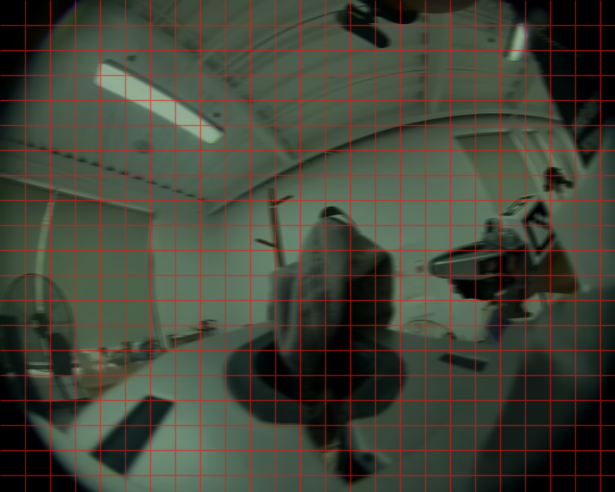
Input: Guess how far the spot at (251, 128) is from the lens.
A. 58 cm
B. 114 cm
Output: B.
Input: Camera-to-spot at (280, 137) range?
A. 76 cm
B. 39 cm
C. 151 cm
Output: C.
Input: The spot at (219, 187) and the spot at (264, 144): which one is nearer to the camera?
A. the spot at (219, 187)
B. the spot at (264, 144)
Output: B.
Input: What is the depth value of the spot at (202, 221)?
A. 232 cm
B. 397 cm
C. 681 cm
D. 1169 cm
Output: A.
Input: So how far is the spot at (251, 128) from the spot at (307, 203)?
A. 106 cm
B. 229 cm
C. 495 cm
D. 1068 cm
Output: A.
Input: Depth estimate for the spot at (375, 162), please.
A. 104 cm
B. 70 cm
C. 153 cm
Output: C.
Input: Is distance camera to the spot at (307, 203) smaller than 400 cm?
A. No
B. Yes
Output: B.
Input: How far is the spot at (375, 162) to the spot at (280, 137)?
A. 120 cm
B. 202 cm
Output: A.
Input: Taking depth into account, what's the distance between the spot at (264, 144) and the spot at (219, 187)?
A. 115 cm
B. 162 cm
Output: A.
